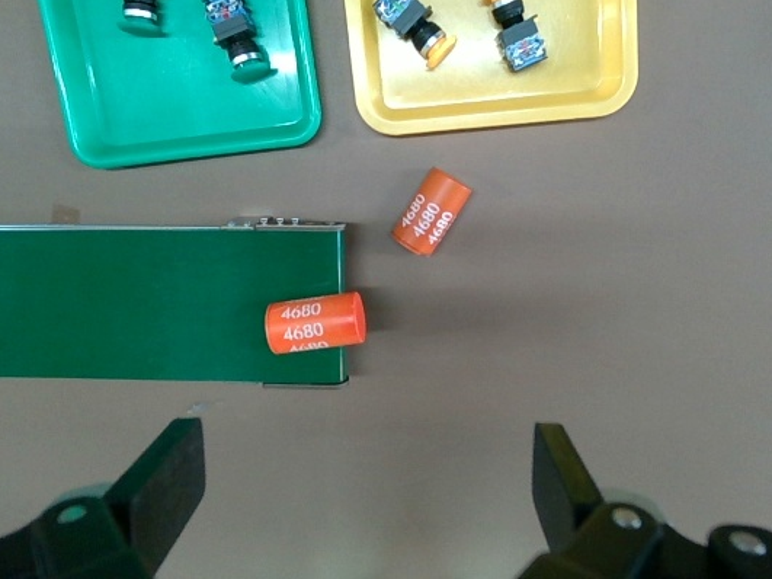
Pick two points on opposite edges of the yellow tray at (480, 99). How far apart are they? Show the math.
Actual span ≈ 26.6 cm
Edge pixels: (346, 9), (635, 2)
Apparent span = √((635 − 346)² + (9 − 2)²) = 289 px
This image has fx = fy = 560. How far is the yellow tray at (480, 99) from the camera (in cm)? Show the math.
Depth = focal length × actual span ÷ apparent span = 560 × 26.6 ÷ 289 = 51.5 cm
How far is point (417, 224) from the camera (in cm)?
53.9
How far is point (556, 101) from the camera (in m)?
0.543
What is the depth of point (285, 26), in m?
0.546
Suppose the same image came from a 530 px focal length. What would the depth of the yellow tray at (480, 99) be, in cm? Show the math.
Depth = focal length × actual span ÷ apparent span = 530 × 26.6 ÷ 289 = 48.8 cm
